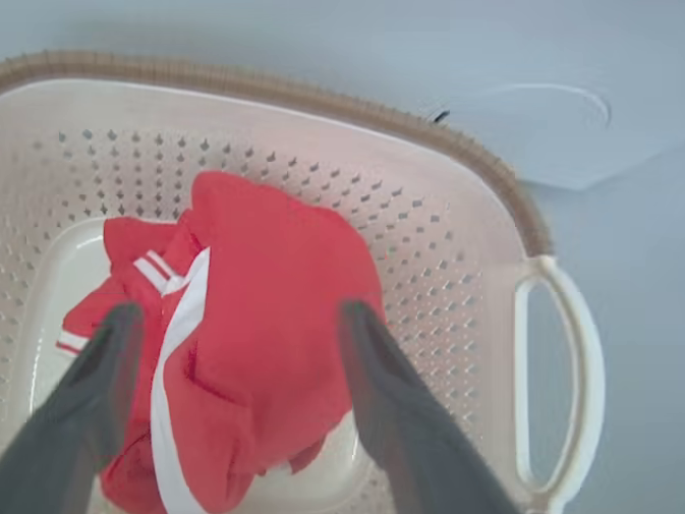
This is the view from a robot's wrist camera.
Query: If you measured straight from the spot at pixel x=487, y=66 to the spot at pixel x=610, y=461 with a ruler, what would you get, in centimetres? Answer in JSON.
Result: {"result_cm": 33.0}
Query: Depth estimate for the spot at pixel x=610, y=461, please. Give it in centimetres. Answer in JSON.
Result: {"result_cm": 43.0}
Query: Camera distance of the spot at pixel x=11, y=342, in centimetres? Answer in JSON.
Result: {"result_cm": 28.8}
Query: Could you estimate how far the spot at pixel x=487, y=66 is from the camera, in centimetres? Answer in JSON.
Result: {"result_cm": 29.8}
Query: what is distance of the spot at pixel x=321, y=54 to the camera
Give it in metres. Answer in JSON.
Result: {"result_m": 0.288}
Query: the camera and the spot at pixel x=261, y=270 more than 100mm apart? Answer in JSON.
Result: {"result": true}
